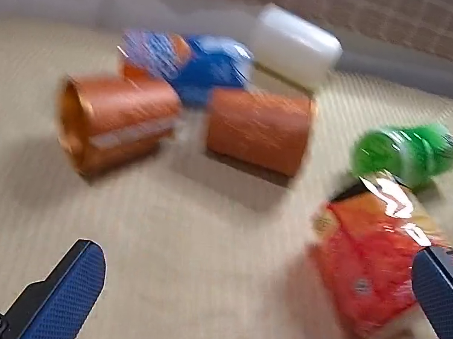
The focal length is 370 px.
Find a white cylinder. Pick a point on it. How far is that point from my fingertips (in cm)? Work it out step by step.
Where the fingertips would meet: pixel (254, 238), depth ≈ 13.1 cm
White cylinder: pixel (291, 47), depth ≈ 40.6 cm
Ahead = object depth - fingertip depth = 40.6 - 13.1 = 27.5 cm
Right of the fingertips ≈ 4.1 cm
Down from the fingertips ≈ -14.1 cm
Distance = √(ahead² + right² + down²) = √(27.5² + 4.1² + (-14.1)²) = 31.2 cm
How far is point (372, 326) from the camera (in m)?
0.201
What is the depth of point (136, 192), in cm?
27.0
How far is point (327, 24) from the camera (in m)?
0.471
